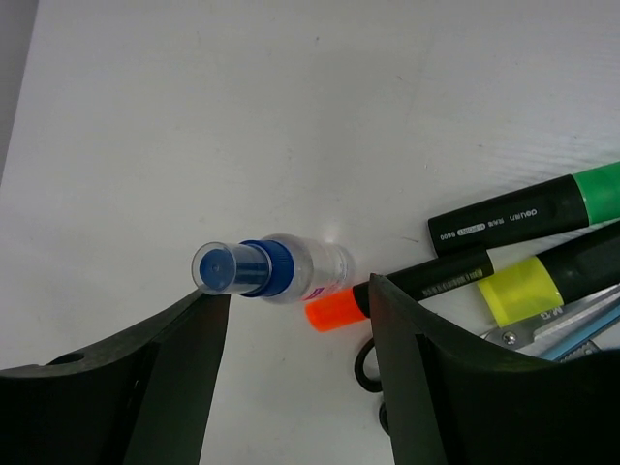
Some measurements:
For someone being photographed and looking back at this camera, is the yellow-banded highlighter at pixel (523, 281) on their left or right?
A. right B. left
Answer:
B
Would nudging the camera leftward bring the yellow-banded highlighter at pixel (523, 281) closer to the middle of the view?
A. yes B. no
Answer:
B
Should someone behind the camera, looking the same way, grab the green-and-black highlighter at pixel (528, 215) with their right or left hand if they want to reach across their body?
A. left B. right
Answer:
A
